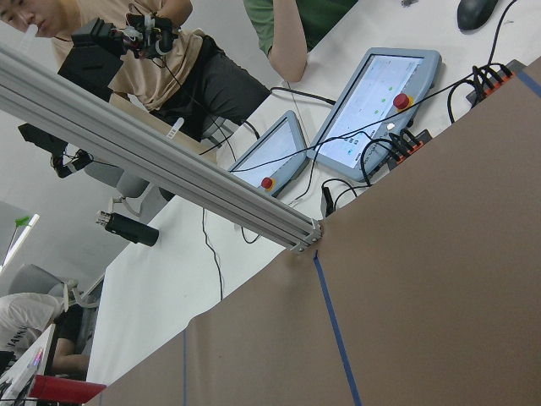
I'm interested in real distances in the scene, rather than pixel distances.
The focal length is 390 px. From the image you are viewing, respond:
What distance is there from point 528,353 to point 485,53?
0.547 m

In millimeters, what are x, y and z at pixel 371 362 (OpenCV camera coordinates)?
(133, 214, 521)

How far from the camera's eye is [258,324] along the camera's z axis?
714 mm

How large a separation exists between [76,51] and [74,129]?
2.250ft

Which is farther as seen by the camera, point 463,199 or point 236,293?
point 236,293

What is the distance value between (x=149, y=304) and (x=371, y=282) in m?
0.948

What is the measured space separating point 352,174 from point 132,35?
711 mm

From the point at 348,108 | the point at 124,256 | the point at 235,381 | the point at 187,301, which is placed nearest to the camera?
the point at 235,381

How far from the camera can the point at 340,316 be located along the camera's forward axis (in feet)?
1.928

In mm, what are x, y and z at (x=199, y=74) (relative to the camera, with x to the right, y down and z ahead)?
(-284, -504, 1553)

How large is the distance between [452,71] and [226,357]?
699mm

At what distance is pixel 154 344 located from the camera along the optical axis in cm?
117.5

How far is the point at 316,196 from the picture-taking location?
2.949ft

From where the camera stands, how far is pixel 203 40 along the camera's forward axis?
5.291ft

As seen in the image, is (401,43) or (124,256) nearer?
(401,43)

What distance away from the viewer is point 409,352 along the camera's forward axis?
0.488 meters

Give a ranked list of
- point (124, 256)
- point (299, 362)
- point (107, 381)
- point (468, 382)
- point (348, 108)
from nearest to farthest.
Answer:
1. point (468, 382)
2. point (299, 362)
3. point (348, 108)
4. point (107, 381)
5. point (124, 256)

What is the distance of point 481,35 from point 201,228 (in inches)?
35.59

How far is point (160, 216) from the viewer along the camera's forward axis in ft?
5.104

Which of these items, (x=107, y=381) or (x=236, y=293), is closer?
(x=236, y=293)

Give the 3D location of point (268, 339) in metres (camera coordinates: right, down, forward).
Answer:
(-0.005, 0.240, 0.680)

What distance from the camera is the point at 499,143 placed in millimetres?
513

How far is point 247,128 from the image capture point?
4.242ft
